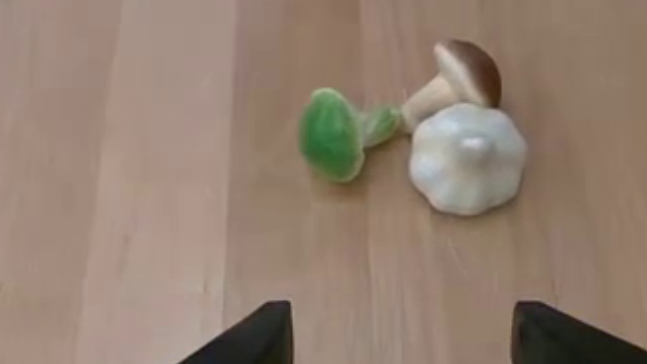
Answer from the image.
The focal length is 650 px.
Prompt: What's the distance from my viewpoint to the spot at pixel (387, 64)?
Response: 9.6 inches

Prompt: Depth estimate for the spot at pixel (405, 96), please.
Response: 9.3 inches

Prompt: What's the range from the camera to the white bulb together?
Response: 7.8 inches

